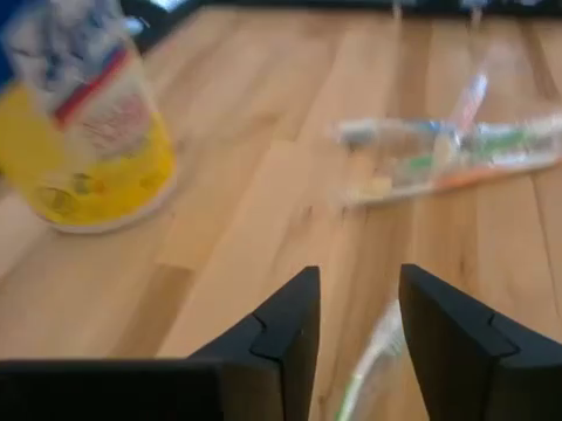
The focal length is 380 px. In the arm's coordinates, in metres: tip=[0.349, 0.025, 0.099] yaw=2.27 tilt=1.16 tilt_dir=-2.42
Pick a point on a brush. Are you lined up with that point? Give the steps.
Brush: pixel (369, 365)
Spot straight below the gripper: (360, 415)
Error right in the image ≈ 0.006 m
Error up in the image ≈ 0.025 m
Image right, in the arm's axes = (cos(yaw), sin(yaw)) = (cos(2.27), sin(2.27)) = (-0.644, 0.765)
Image up, in the arm's axes = (-sin(yaw), cos(yaw)) = (-0.765, -0.644)
Move = error right × image right + error up × image up = 0.006 × (-0.644, 0.765) + 0.025 × (-0.765, -0.644) = (-0.023, -0.012) m
Target = tip + move = (0.349, 0.025) + (-0.023, -0.012) = (0.326, 0.013) m
Distance to move = √((-0.023)² + (-0.012)²) = 0.026 m
Lined up (within 0.02 m)? 0.026 ≥ 0.02, so no
